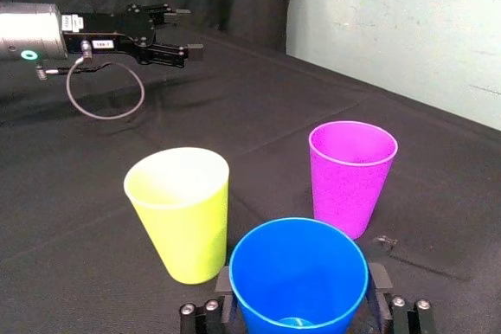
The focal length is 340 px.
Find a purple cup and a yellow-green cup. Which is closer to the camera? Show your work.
Purple cup: at (350, 177), depth ~ 22.8 cm
Yellow-green cup: at (178, 213), depth ~ 19.2 cm
Depths: 19.2 < 22.8
Closer to the camera: yellow-green cup
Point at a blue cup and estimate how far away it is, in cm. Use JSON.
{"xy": [299, 277], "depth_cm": 19.5}
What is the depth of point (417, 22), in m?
0.72
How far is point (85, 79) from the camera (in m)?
0.56
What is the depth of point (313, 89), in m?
0.53
